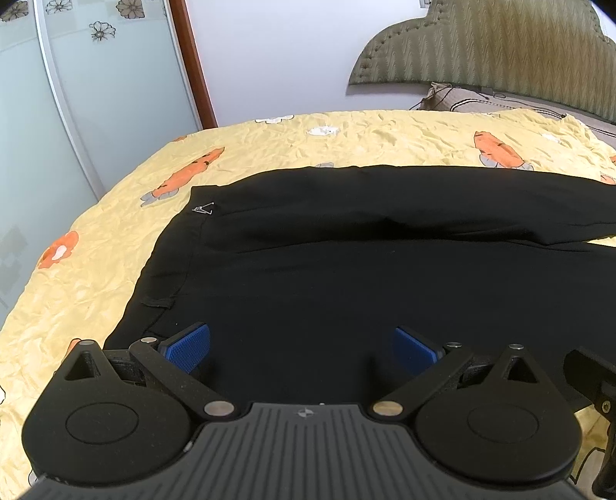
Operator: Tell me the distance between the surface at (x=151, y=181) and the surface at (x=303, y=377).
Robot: It's about 0.49m.
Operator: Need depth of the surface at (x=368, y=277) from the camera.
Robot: The camera is 0.23m from the surface at (x=368, y=277).
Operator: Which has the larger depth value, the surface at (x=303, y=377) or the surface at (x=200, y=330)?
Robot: That's the surface at (x=303, y=377).
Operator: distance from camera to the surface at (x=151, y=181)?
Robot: Somewhere near 0.49m.
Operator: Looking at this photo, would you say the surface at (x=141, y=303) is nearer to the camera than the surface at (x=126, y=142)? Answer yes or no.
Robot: yes
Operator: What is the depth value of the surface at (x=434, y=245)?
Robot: Roughly 0.25m from the viewpoint.
